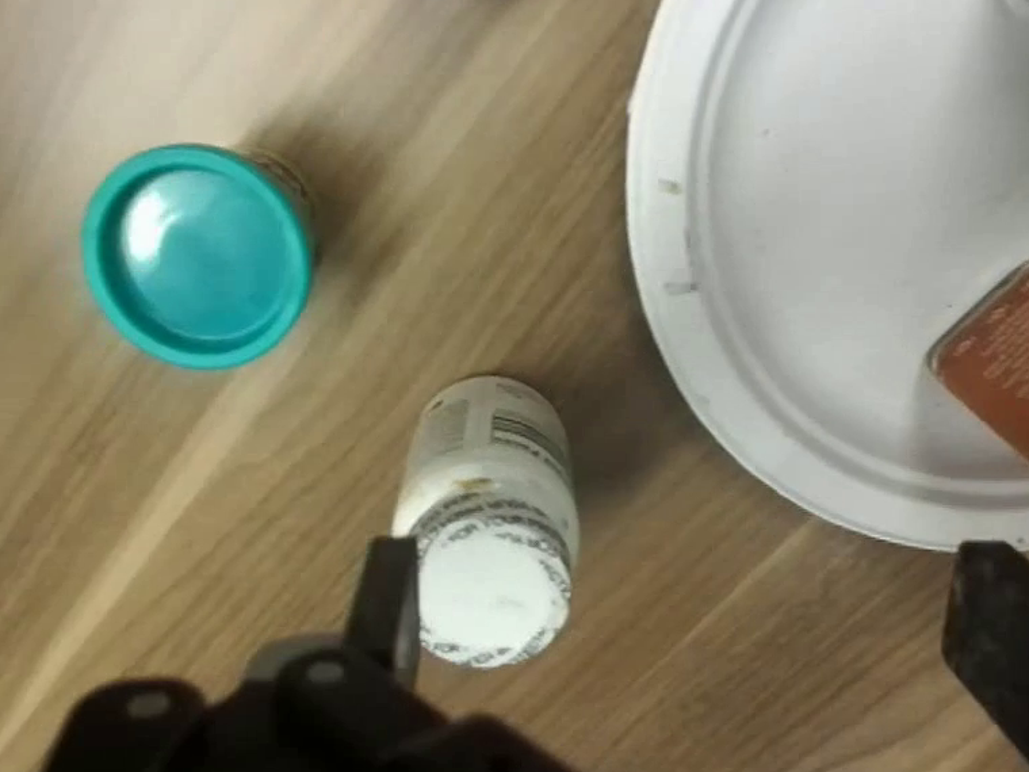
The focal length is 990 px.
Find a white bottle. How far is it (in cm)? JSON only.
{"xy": [486, 511], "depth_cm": 21.8}
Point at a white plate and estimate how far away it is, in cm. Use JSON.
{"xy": [890, 142], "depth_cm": 26.0}
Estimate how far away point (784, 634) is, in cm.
32.4
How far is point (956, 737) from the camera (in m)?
0.340
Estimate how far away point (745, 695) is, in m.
0.334
